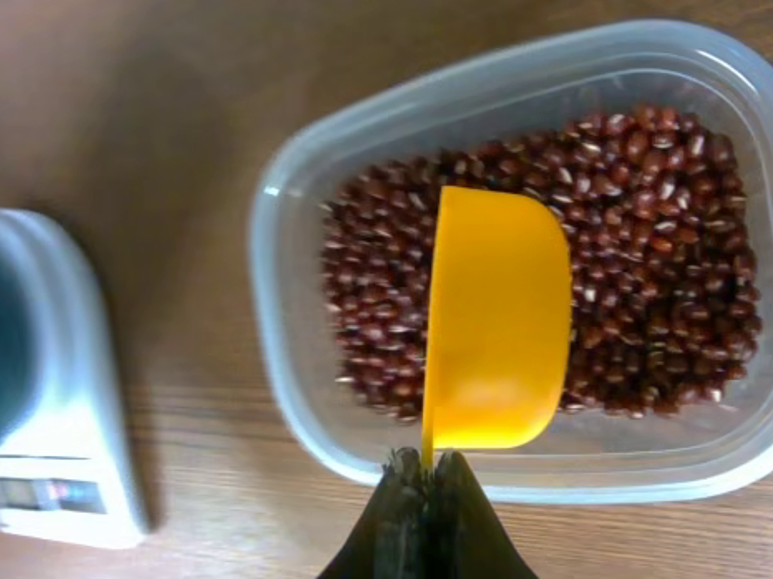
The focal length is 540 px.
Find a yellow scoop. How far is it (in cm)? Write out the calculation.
Location: (498, 327)
Endpoints: (492, 447), (506, 195)
Apparent span = √((506 - 492)² + (447 - 195)²) = 252 px
Physical span ≈ 4.8 cm
Depth = focal length × physical span / apparent span = 540 × 4.8 / 252 = 10.3 cm
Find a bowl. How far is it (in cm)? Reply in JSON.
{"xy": [420, 113], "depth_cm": 15.4}
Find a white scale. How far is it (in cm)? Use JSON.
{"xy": [55, 473], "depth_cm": 34.5}
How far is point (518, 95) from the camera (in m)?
0.15
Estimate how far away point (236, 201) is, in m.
0.28
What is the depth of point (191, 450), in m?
0.32
